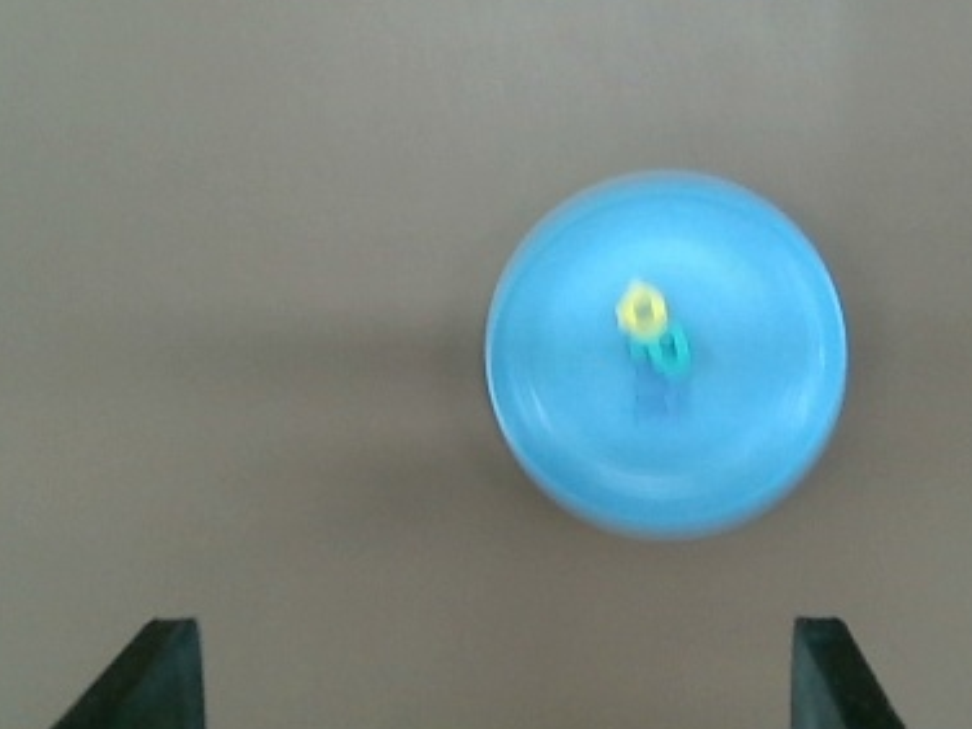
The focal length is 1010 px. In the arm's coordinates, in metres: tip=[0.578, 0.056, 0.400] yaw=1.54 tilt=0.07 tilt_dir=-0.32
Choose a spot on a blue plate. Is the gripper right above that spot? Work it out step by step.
Blue plate: pixel (668, 347)
Where the gripper would land: (559, 268)
Gap right in the image: about 0.059 m
Gap up in the image: about -0.045 m
Image right, in the arm's axes = (cos(yaw), sin(yaw)) = (cos(1.54), sin(1.54)) = (0.031, 1.000)
Image up, in the arm's axes = (-sin(yaw), cos(yaw)) = (-1.000, 0.031)
Move = gap right * image right + gap up * image up = 0.059 * (0.031, 1.000) + (-0.045) * (-1.000, 0.031) = (0.047, 0.058) m
New position = tip + move = (0.578, 0.056) + (0.047, 0.058) = (0.625, 0.114) m
Length of the move = sqrt(0.047^2 + 0.058^2) = 0.075 m
Lined up (within 0.02 m)? 0.075 >= 0.02, so no
